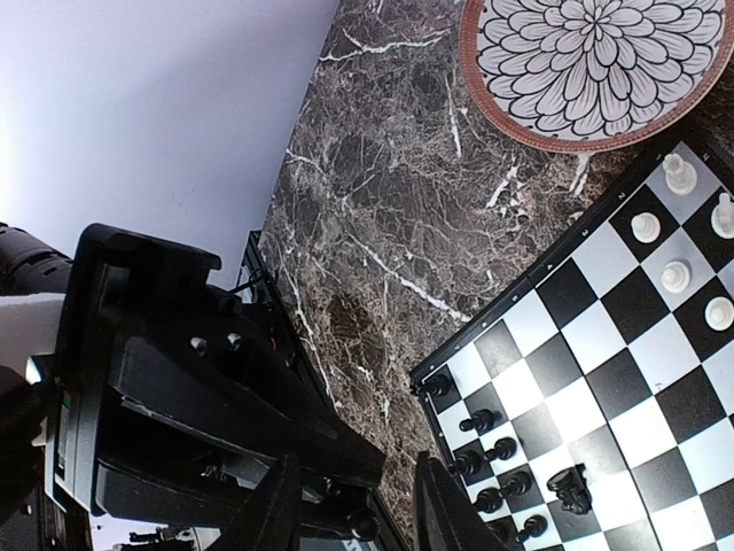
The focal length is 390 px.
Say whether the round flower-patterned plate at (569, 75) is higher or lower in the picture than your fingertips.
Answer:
Higher.
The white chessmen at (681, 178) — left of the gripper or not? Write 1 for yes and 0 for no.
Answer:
0
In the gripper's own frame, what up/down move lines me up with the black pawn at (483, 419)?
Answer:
11.1 cm down.
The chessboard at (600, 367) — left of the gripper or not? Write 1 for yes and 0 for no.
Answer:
0
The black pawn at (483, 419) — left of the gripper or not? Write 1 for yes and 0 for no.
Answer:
0
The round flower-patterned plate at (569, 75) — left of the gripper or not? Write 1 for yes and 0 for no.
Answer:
0
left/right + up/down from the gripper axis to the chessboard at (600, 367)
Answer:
13.8 cm to the right, then 4.1 cm down.
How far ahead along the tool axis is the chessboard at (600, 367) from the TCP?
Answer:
8.7 cm.
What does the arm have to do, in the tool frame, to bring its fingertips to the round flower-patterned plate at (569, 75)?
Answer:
14.1 cm to the right, then 11.7 cm up, then 18.7 cm forward.
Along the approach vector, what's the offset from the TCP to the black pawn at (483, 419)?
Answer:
12.3 cm.
